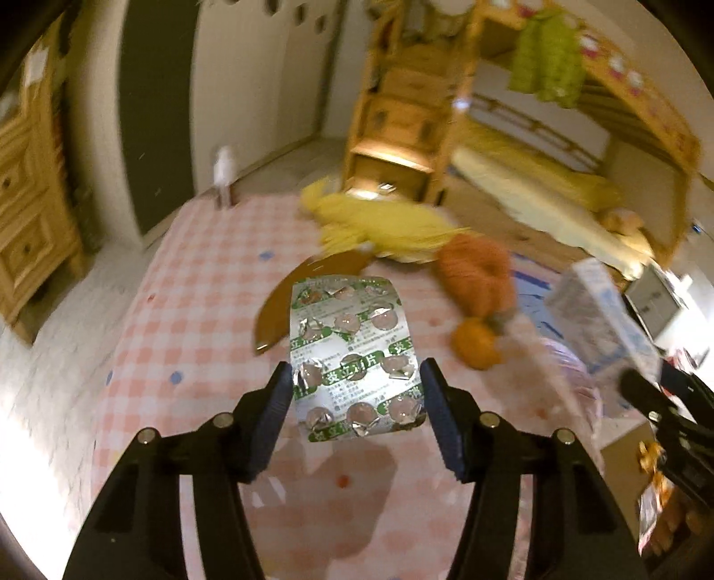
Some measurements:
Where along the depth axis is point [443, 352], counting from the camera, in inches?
roughly 9.2 inches
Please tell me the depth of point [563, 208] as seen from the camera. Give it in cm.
roughly 120.1 centimetres
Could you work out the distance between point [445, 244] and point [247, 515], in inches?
roughly 11.8 inches
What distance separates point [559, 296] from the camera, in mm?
roughly 143 millimetres
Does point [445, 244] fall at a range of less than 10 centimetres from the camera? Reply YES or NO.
NO
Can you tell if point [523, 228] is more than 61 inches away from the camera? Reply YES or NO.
NO
